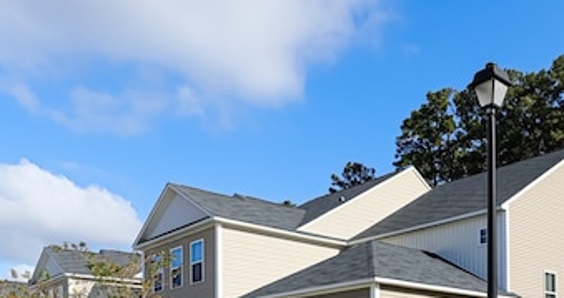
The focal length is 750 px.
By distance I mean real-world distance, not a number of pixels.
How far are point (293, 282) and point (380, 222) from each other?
8.42m

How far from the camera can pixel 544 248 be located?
2462 cm

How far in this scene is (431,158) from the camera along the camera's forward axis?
50774 mm

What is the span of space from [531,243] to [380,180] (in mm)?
8494

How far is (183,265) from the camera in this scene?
2755 cm

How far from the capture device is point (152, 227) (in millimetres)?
30447

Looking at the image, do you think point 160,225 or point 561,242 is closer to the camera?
point 561,242

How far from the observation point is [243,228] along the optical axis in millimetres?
26289

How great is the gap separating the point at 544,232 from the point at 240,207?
10545mm

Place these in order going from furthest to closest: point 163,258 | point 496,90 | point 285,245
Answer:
point 285,245, point 163,258, point 496,90

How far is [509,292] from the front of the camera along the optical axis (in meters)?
22.7

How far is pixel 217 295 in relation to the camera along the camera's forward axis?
25.1 meters

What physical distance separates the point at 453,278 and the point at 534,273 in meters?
3.68

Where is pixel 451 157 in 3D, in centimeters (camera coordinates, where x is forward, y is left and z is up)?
(5010, -1114, -60)

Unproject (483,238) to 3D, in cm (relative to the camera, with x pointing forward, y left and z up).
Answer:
(2404, -637, -287)

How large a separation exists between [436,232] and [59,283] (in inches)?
907

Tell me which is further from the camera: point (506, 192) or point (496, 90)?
point (506, 192)

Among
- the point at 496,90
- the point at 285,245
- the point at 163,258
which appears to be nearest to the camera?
the point at 496,90

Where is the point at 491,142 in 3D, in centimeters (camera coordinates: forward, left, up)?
(1006, -275, 8)

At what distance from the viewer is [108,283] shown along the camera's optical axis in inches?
806

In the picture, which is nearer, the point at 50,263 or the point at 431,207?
the point at 431,207

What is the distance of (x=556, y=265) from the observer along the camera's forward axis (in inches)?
979

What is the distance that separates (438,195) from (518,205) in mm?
5982
